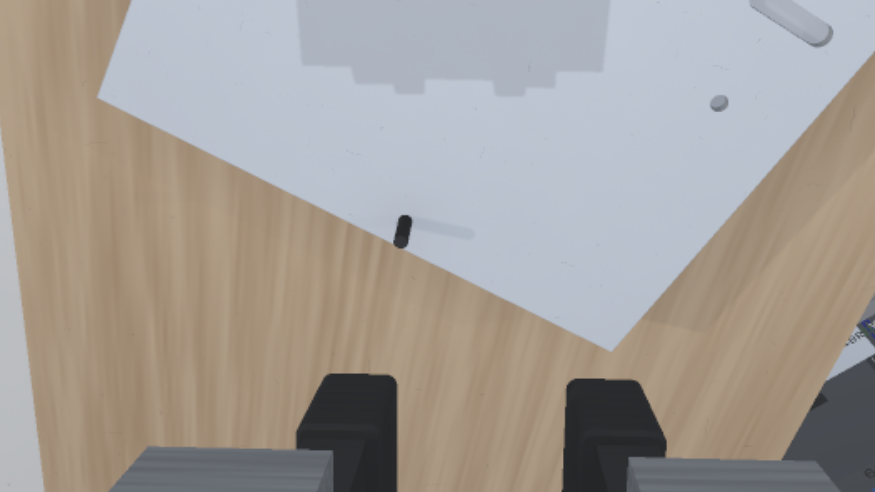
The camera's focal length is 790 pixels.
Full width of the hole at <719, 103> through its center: 6 mm
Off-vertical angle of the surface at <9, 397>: 90°
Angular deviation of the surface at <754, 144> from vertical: 90°
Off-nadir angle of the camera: 33°
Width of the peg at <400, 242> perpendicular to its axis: 5 mm
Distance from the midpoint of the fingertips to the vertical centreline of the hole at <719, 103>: 77 mm
